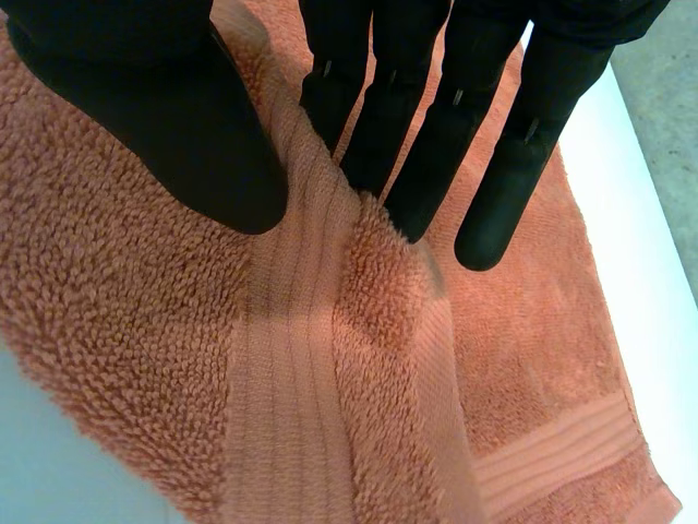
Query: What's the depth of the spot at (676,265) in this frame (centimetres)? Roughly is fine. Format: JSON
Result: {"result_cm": 45}
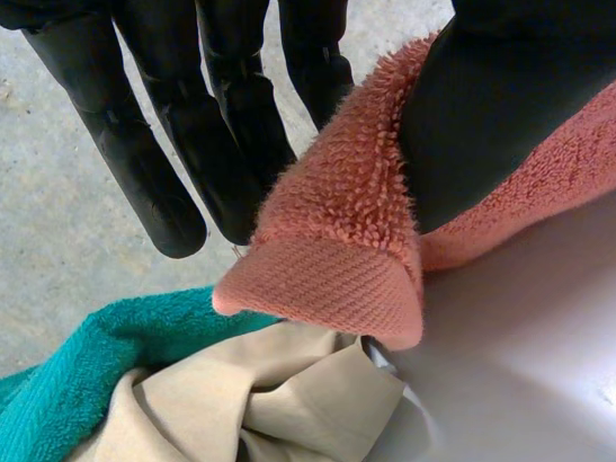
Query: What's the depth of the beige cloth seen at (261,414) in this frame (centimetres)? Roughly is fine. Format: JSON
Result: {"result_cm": 20}
